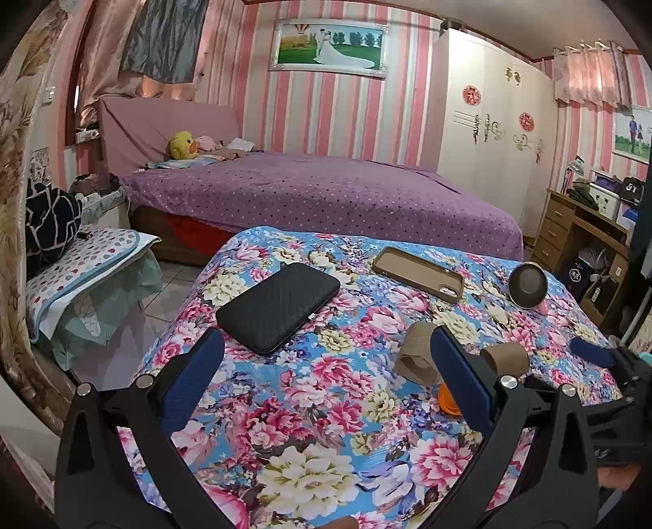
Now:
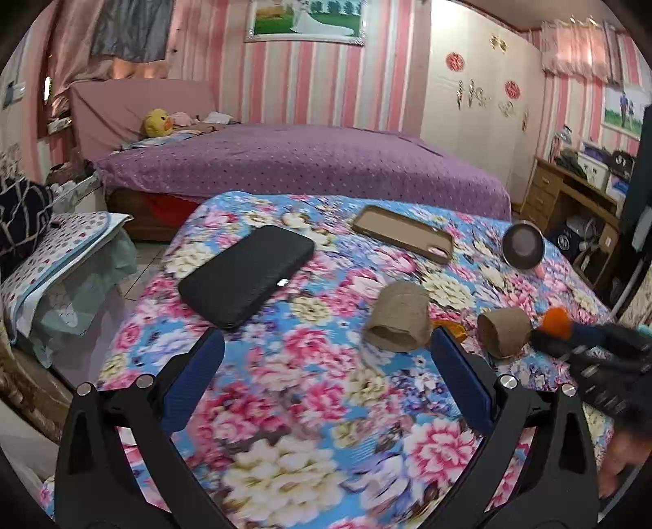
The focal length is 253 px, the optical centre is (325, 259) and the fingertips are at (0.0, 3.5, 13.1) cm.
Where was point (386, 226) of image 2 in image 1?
[403, 267]
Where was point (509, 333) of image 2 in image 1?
[508, 366]
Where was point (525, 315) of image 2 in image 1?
[524, 349]
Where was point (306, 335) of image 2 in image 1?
[331, 362]
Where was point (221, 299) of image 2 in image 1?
[256, 327]
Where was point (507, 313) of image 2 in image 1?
[507, 348]
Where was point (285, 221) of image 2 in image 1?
[312, 260]
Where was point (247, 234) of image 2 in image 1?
[278, 270]
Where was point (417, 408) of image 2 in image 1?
[422, 426]
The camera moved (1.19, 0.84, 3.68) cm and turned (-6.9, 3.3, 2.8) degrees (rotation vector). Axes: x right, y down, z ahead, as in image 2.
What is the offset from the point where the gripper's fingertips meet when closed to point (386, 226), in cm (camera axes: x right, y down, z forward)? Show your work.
Same point in image 1: (403, 267)
Lens distortion: small
Without the rotation = (403, 267) rotated by (6.9, -3.3, -2.8) degrees = (387, 233)
Parallax in y = 233 − 226 = 7 px, too small to triangulate
Depth ≈ 35.7 cm
Right of the camera ≈ 8.8 cm
Down from the camera ≈ -4.7 cm
Offset = (right, down, depth) − fingertips = (8.8, -4.7, 35.7) − (0.0, 3.5, 13.1) = (8.8, -8.2, 22.6) cm
Between the fingers? no
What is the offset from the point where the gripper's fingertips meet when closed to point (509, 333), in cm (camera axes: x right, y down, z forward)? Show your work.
Same point in image 1: (508, 366)
Lens distortion: too large to triangulate
Depth ≈ 17.9 cm
Right of the camera ≈ 17.0 cm
Down from the camera ≈ 6.9 cm
Offset = (right, down, depth) − fingertips = (17.0, 6.9, 17.9) − (0.0, 3.5, 13.1) = (17.0, 3.4, 4.8) cm
Between the fingers? no
